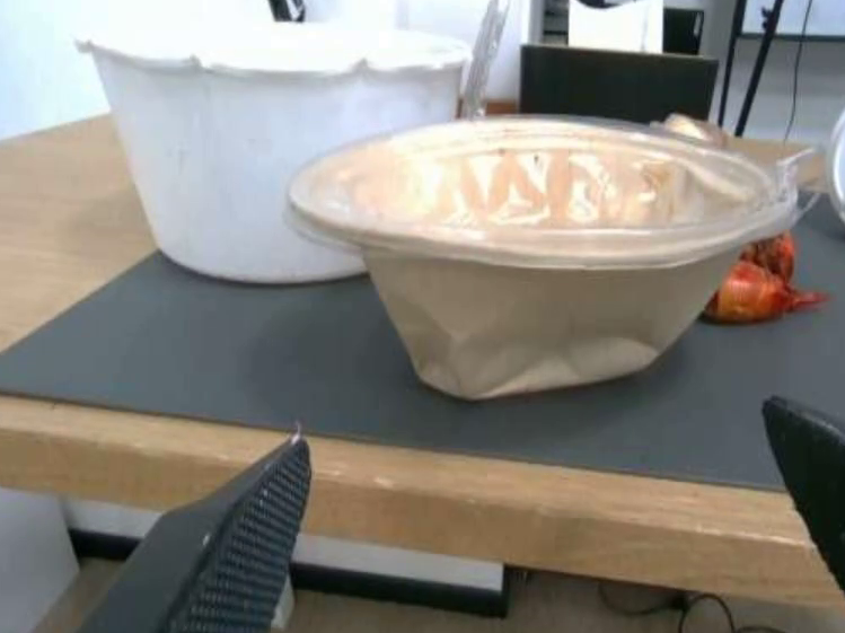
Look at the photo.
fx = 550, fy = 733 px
[INFO] the beige bowl at (544,257) width across: 6 in
[INFO] the beige bowl at (544,257) distance from lens: 6 in
